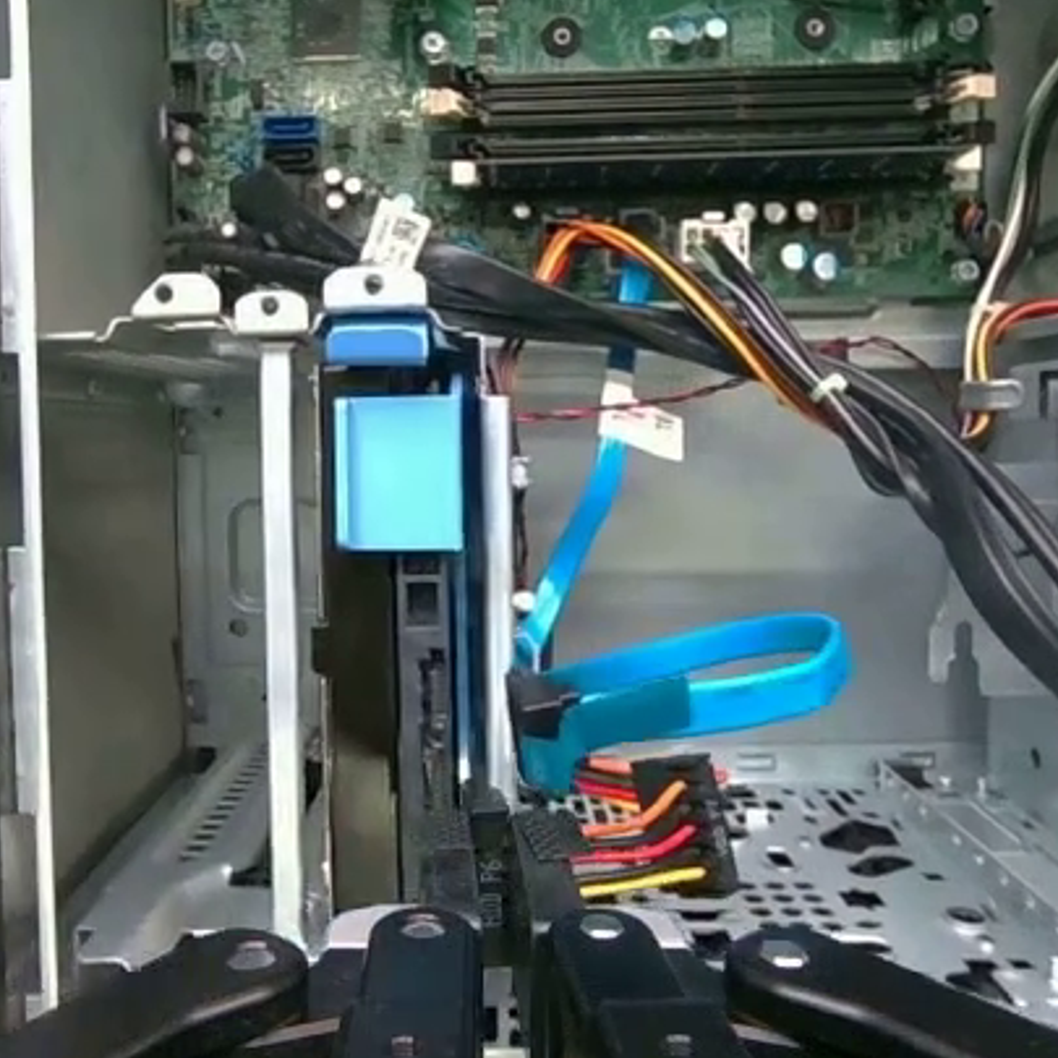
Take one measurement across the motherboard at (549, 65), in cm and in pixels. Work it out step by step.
True size ≈ 23.6 cm
Edge pixels: (173, 65), (980, 65)
Apparent size = 980 − 173 = 807 px
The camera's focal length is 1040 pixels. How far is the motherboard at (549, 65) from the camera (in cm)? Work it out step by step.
Depth = focal length × true size ÷ apparent size = 1040 × 23.6 ÷ 807 = 30.4 cm
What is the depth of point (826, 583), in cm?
32.8
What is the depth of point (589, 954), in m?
0.108
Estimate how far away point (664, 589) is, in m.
0.331
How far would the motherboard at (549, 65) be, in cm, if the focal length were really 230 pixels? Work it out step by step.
Depth = focal length × true size ÷ apparent size = 230 × 23.6 ÷ 807 = 6.7 cm
